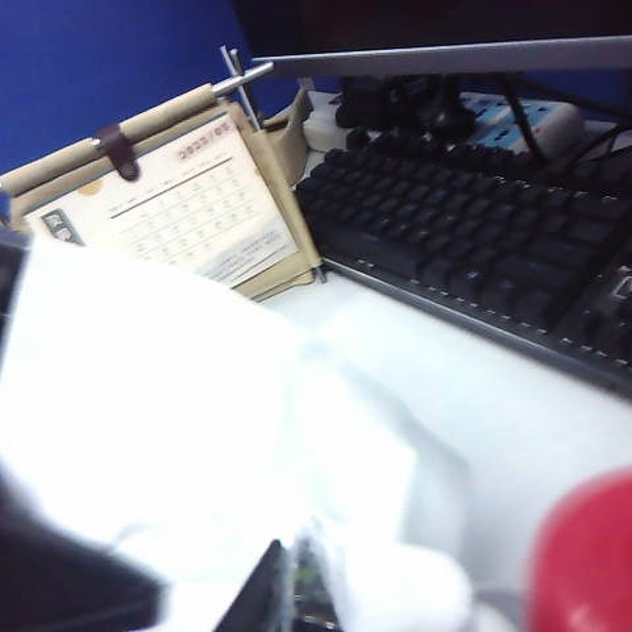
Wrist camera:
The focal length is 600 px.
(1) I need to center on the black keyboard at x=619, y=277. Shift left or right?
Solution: Right.
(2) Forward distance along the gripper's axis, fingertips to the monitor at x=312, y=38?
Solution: About 37.9 centimeters.
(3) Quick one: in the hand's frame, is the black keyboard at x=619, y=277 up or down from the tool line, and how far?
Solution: Down 7.1 centimeters.
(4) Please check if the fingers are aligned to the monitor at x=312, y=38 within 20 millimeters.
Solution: No.
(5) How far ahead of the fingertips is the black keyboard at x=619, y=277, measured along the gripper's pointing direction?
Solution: About 22.8 centimeters.
